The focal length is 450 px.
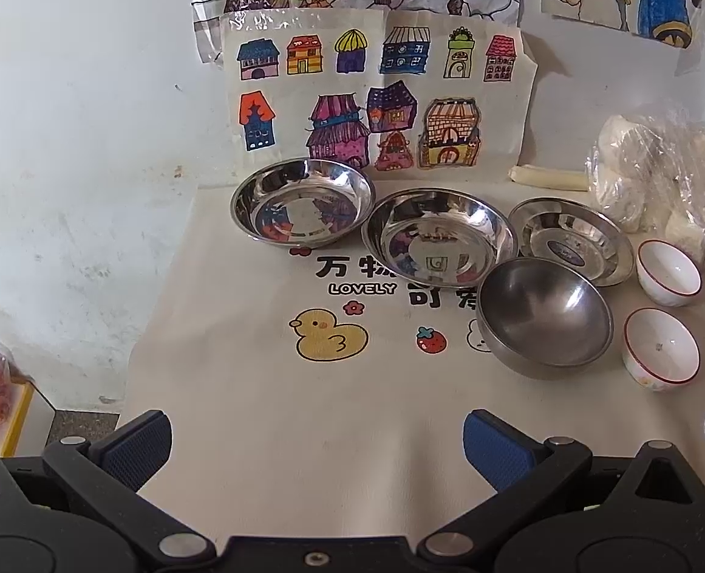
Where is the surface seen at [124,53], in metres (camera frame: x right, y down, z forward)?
(-0.268, -0.287, 0.447)

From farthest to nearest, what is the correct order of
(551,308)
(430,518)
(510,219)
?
(510,219), (551,308), (430,518)

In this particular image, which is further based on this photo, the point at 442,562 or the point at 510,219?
the point at 510,219

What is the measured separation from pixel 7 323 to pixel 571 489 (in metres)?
1.05

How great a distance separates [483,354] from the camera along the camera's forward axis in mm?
396

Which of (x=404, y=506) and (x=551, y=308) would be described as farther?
(x=551, y=308)

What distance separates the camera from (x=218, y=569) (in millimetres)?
52

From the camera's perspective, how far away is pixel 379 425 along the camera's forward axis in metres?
0.35

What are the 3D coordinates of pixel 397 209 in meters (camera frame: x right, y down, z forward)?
(0.052, -0.087, 0.514)

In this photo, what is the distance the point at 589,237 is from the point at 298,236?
0.36 m

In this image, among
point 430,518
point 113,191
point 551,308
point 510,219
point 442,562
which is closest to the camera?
point 442,562

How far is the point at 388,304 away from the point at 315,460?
17.3 centimetres

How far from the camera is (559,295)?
394 millimetres

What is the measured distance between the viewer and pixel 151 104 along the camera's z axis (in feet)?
1.64

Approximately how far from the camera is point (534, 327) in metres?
0.38

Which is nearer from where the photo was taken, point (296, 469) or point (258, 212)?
point (296, 469)

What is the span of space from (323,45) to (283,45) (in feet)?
0.15

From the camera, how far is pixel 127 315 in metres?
0.77

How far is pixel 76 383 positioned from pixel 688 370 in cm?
115.7

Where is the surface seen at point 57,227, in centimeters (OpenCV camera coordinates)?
(-47.1, -10.0, 61.7)

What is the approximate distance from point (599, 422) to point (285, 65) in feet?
1.62

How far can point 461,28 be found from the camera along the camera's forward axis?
1.497 ft

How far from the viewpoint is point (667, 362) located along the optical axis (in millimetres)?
372
